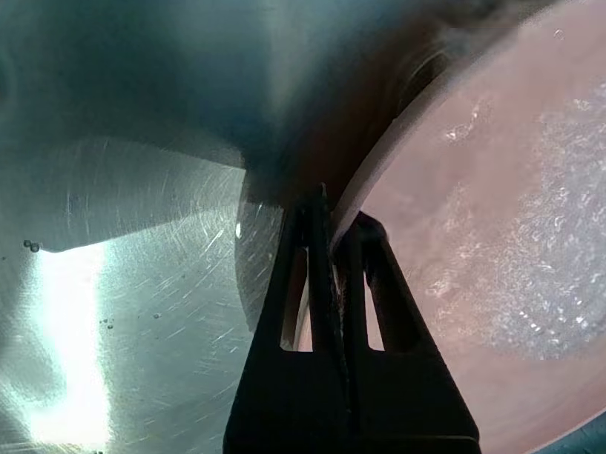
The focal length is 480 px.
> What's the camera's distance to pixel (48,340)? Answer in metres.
0.128 m
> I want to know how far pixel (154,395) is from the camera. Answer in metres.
0.156 m
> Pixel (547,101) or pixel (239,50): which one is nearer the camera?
pixel (239,50)
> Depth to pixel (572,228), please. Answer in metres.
0.178 m
